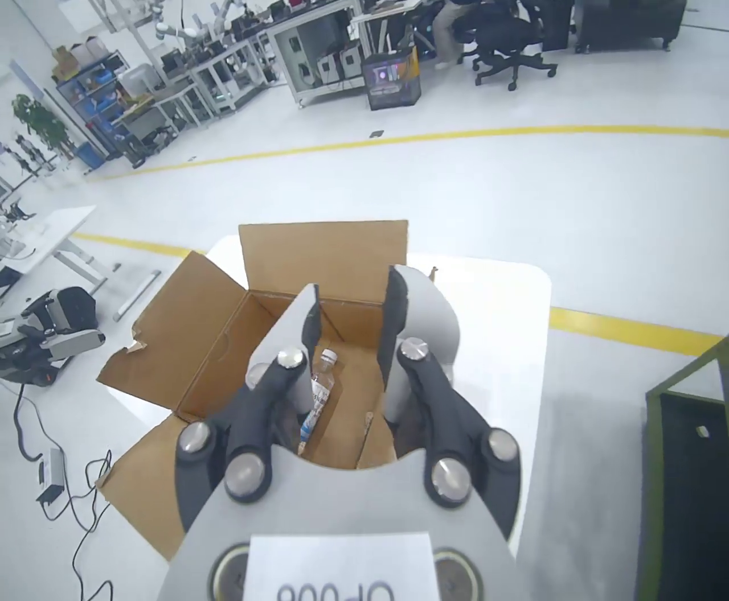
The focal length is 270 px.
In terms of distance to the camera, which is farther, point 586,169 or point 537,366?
point 586,169

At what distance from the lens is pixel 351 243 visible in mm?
388

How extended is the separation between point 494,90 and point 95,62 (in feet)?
19.656

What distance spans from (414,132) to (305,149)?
1084 millimetres

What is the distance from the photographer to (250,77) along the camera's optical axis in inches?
170.07

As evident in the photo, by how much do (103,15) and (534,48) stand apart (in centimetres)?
596.2

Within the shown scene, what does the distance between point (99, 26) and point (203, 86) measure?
2136 mm

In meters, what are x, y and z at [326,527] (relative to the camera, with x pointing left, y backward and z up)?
(0.005, -0.050, -0.045)

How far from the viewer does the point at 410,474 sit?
5.8cm

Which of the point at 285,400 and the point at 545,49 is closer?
the point at 285,400

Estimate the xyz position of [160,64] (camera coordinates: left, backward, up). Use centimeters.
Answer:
(304.3, -407.9, 360.3)

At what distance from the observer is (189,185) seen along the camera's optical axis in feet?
10.197

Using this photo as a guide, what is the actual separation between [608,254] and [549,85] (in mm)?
1803

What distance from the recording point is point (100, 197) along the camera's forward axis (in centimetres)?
395.6

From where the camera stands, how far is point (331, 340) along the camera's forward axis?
0.569 m

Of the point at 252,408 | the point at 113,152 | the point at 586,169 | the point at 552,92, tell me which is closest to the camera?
the point at 252,408

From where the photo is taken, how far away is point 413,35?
2.695 meters

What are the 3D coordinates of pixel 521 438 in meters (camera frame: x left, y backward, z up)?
(-0.244, -0.377, -0.215)

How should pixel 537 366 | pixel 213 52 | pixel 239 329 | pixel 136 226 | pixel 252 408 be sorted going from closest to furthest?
pixel 252 408 < pixel 537 366 < pixel 239 329 < pixel 136 226 < pixel 213 52

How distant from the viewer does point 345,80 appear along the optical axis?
2980mm

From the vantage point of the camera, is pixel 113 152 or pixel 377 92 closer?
pixel 377 92

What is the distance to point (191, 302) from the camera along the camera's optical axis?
0.431 metres

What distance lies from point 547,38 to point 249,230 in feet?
10.375
